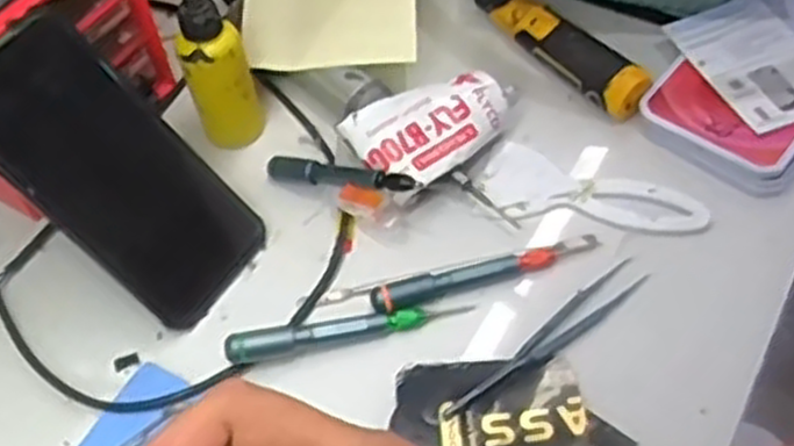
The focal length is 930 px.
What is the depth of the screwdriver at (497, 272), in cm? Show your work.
Edge pixels: (369, 301), (598, 243)
True size across the view ≈ 12.5 cm
Size in pixels = √((598 − 369)² + (301 − 243)²) = 236 px
Depth = focal length × true size / size in pixels = 930 × 12.5 / 236 = 49.3 cm
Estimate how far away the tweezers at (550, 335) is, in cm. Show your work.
Edge pixels: (440, 418), (631, 259)
True size across the view ≈ 12.5 cm
Size in pixels = √((631 − 440)² + (418 − 259)²) = 249 px
Depth = focal length × true size / size in pixels = 930 × 12.5 / 249 = 46.7 cm
